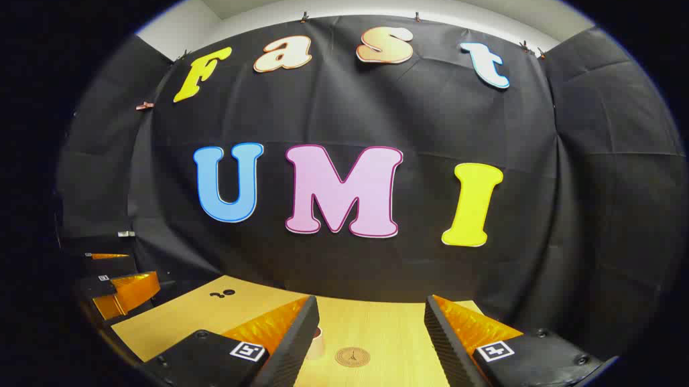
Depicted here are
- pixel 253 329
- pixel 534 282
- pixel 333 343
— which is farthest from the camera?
pixel 534 282

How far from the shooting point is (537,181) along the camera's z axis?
0.520 meters

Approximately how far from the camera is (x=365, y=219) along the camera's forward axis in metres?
0.644

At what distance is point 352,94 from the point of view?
1.999ft

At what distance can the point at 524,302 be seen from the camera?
1.637 ft

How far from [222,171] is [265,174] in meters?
0.190

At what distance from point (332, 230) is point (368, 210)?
13.6cm

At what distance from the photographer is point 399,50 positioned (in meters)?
0.582

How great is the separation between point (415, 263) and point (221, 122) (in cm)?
89.2

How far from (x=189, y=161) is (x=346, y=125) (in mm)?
659

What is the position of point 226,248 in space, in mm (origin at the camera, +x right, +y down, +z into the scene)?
(-493, 244, 763)

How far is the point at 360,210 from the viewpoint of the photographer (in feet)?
2.109

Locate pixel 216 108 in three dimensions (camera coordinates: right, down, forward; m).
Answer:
(-0.509, -0.376, 0.670)

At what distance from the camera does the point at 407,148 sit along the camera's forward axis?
1.970 ft

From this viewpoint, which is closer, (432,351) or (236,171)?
(432,351)

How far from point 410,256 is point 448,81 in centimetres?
66.9

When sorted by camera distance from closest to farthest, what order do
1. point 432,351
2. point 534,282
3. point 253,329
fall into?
point 253,329, point 432,351, point 534,282

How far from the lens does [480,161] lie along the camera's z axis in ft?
1.851

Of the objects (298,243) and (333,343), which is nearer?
(333,343)

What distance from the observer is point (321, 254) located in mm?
690

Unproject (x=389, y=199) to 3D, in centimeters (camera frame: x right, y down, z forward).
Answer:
(13.0, 1.9, 62.3)

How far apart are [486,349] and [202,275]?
1100mm

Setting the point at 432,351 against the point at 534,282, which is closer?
the point at 432,351
